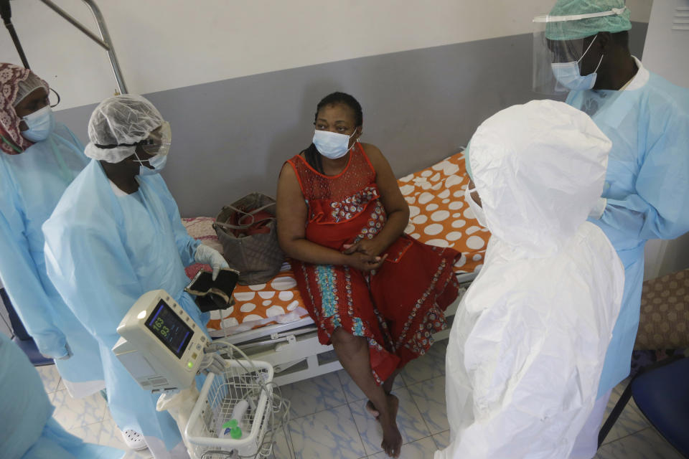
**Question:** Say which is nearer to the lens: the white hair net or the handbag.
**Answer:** the white hair net

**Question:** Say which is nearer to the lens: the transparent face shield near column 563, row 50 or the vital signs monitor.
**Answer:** the vital signs monitor

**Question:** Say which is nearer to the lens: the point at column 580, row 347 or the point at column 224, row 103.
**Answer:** the point at column 580, row 347

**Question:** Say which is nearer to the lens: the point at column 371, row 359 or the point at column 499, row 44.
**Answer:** the point at column 371, row 359

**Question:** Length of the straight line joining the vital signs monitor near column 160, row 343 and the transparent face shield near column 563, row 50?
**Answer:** approx. 1.38 m

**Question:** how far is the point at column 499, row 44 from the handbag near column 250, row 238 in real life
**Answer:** approx. 1.68 m

